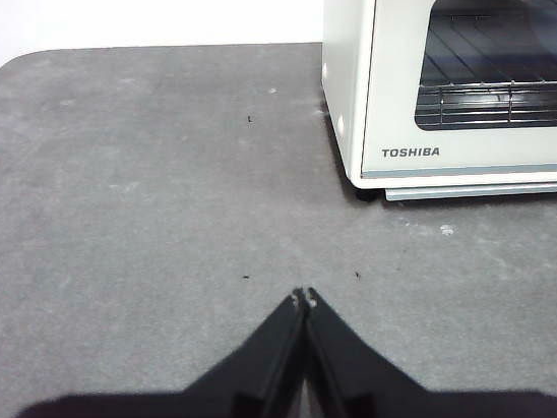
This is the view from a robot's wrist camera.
Relative to the camera, the surface at [397, 285] sits at a depth of 30 cm.
Comparing the surface at [3, 124] and the surface at [96, 365], the more distant object is the surface at [3, 124].
The z-distance from the camera to the surface at [71, 30] is 71 cm.
The vector from the surface at [3, 124] to the surface at [397, 285] has a length of 45 cm.
Measured from the camera, the surface at [553, 207] is 36 cm away.
